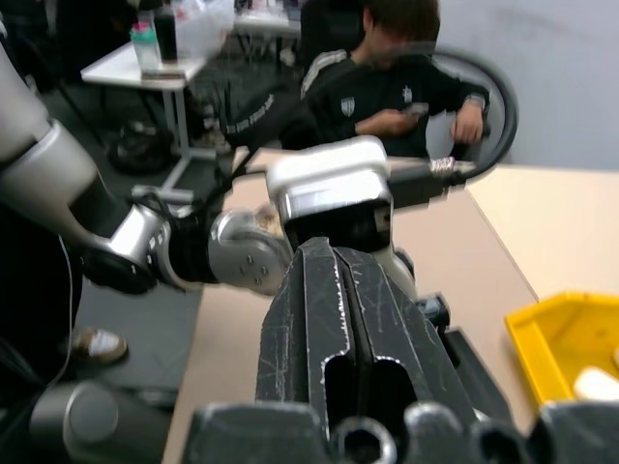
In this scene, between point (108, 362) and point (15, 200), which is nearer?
point (15, 200)

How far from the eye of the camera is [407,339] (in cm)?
6.2

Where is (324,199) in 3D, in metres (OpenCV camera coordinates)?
(0.007, -0.011, 0.138)

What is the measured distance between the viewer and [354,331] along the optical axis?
0.063 meters

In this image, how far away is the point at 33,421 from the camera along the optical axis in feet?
1.239

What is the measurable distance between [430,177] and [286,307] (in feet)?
0.368

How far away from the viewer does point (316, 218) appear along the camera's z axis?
0.140m

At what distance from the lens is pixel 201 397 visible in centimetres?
32.9

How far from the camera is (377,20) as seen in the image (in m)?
0.958

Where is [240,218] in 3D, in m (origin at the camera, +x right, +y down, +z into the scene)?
(-0.044, -0.008, 0.262)

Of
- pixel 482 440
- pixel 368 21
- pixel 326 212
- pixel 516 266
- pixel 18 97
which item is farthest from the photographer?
pixel 368 21

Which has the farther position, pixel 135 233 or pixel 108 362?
pixel 108 362

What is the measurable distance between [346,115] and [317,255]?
1.022 m

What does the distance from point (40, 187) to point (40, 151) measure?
2.5 cm

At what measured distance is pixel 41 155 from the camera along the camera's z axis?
25.8 cm

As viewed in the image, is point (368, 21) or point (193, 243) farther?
point (368, 21)

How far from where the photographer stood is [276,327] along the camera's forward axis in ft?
0.211

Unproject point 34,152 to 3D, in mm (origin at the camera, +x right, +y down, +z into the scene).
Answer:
(-184, -54, 257)

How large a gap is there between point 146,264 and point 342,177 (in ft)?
0.698

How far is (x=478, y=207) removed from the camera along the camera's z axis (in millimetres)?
595

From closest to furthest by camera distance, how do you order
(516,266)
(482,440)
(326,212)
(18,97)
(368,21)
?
(482,440) → (326,212) → (18,97) → (516,266) → (368,21)

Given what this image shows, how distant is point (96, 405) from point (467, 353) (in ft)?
1.329

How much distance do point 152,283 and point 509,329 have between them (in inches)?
12.85
